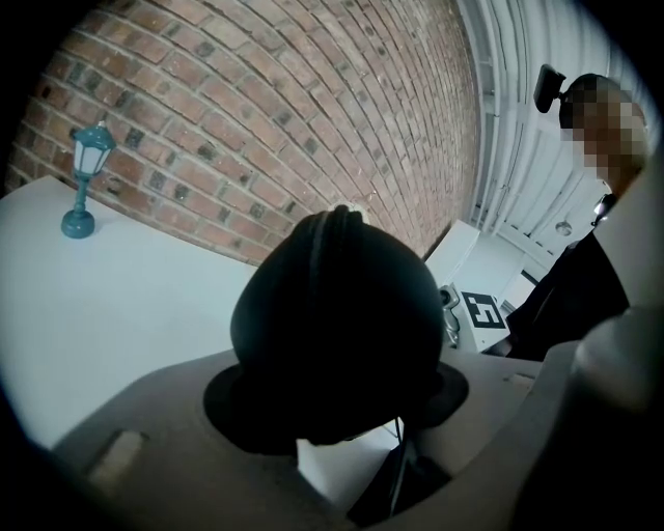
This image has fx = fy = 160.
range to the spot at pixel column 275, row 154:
34.4 cm
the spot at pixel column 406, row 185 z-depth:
69.7 cm
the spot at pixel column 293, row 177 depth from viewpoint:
40.8 cm
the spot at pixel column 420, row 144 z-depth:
58.6 cm
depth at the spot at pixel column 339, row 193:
52.7 cm
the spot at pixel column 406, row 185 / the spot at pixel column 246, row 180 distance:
69.9 cm
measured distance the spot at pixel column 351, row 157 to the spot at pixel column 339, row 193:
12.9 cm
